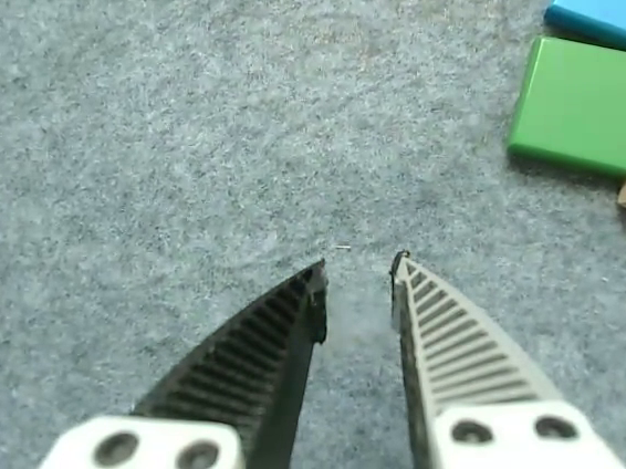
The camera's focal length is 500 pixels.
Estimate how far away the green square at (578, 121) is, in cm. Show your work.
Real span ≈ 3.6 cm
Edge pixels: (569, 166), (596, 47)
Apparent span = √((596 − 569)² + (166 − 47)²) = 122 px
Depth = focal length × real span ÷ apparent span = 500 × 3.6 ÷ 122 = 14.8 cm
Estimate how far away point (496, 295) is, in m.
0.152
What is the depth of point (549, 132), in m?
0.145
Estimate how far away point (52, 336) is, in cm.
17.4
